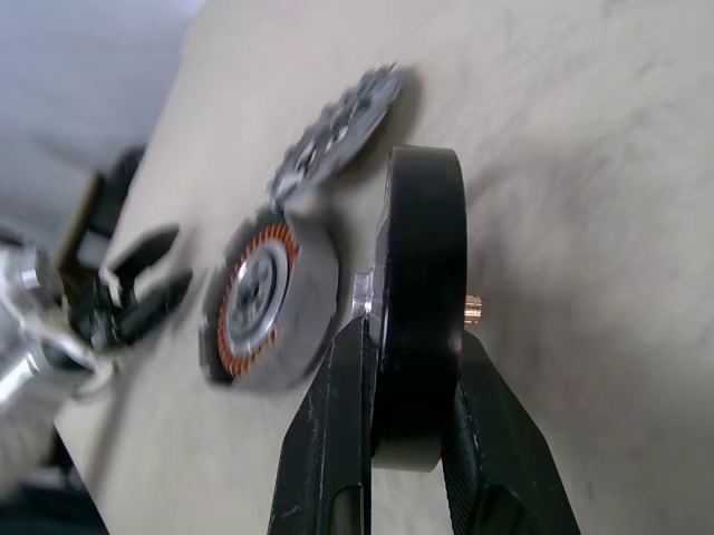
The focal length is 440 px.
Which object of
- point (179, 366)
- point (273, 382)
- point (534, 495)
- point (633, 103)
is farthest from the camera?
point (179, 366)

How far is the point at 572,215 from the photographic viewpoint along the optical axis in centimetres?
12.0

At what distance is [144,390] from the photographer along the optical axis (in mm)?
360

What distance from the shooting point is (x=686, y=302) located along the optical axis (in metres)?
0.093

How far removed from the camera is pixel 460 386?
7.4 centimetres

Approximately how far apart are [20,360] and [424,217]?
379 millimetres

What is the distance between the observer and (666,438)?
0.088 meters

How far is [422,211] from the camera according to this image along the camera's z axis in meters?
0.078

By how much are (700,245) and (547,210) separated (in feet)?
0.129

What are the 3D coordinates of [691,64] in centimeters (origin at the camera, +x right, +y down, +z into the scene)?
(8.5, -5.1, 11.0)

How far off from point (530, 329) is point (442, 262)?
5.9cm

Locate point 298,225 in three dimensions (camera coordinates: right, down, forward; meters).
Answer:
(-0.023, -0.018, 0.196)

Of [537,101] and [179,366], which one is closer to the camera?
[537,101]

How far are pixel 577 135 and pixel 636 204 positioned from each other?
3.0cm

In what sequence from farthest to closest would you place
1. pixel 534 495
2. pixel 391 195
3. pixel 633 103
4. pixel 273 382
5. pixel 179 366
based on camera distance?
1. pixel 179 366
2. pixel 273 382
3. pixel 633 103
4. pixel 391 195
5. pixel 534 495

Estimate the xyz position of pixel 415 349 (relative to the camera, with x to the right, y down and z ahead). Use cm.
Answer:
(1.0, 1.3, 7.0)

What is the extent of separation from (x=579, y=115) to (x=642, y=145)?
0.023 metres

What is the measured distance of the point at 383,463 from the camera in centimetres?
7.8

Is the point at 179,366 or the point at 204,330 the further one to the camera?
the point at 179,366

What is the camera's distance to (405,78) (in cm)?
21.1

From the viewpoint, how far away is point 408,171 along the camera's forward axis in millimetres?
85

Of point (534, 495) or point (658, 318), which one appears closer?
point (534, 495)

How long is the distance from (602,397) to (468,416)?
51 mm
